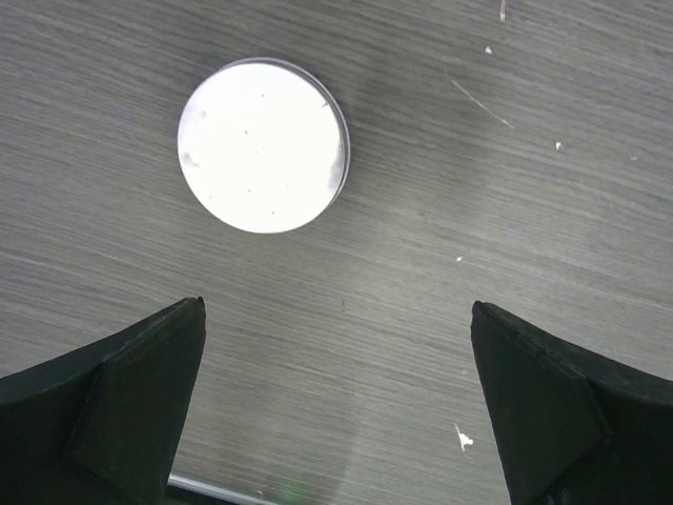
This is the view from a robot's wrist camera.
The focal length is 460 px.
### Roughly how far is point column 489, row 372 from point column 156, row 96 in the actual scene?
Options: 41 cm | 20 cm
20 cm

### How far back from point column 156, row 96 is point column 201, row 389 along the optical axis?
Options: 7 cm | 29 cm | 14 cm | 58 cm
7 cm

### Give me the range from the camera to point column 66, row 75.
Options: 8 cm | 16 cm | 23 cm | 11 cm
23 cm

